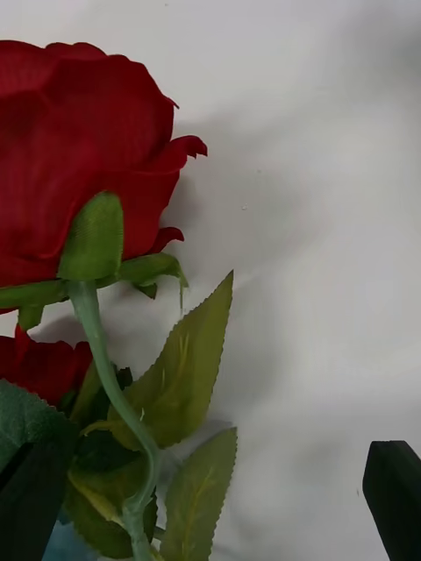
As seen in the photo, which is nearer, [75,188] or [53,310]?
[75,188]

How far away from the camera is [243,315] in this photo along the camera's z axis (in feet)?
0.466

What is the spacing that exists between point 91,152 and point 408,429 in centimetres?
14.6

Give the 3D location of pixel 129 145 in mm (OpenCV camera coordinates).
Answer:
(-21, -37, 92)

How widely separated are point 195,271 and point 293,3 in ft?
0.347

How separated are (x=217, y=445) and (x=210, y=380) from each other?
0.127ft

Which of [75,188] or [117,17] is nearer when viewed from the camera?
[75,188]

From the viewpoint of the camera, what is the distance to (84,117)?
0.083 meters

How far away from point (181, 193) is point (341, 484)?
13.7cm

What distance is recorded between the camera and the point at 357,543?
0.464ft

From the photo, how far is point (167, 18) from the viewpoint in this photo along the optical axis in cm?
13.6

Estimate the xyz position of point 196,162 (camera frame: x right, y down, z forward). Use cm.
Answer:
(-0.4, -4.8, 13.9)

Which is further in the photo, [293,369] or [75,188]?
[293,369]

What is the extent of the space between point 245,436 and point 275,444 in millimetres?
13

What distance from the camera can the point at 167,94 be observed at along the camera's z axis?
139 millimetres

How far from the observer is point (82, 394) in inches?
4.73

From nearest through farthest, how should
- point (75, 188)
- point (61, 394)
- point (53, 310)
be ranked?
point (75, 188) < point (61, 394) < point (53, 310)

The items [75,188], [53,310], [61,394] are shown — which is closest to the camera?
[75,188]

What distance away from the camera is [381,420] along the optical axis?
13.4 centimetres

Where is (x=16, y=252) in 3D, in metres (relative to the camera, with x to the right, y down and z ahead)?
(-0.047, -0.007, 0.085)

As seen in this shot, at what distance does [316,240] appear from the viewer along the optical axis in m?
0.132

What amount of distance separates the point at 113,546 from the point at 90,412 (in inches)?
1.91

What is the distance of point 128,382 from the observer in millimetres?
155
